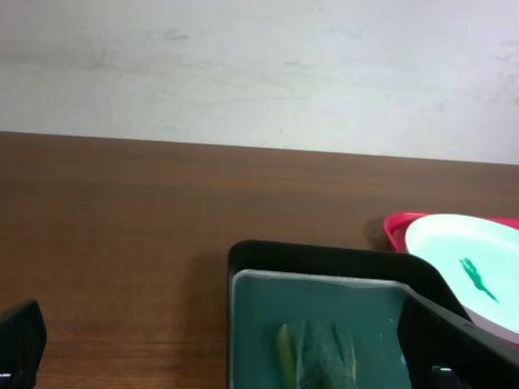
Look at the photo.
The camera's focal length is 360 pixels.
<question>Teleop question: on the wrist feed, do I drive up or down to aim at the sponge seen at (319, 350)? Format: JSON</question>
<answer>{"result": "down"}</answer>
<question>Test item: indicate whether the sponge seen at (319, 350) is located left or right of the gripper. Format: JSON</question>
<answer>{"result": "right"}</answer>
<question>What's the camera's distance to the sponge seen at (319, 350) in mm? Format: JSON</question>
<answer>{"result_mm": 273}</answer>
